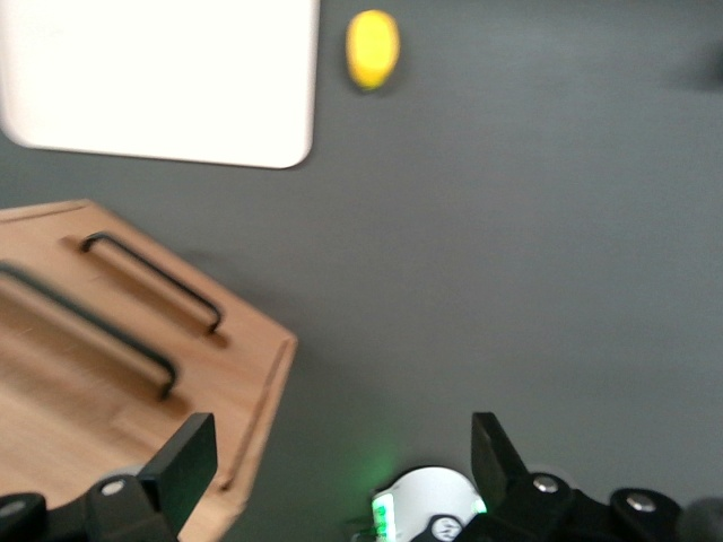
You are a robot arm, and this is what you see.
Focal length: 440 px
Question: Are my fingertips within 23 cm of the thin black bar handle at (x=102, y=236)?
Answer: No

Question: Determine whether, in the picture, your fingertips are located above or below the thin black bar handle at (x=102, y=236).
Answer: Below

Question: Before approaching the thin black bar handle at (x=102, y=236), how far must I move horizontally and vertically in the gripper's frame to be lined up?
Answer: 28.2 cm left / 5.0 cm up

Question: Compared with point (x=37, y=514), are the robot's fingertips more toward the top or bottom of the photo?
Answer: Top

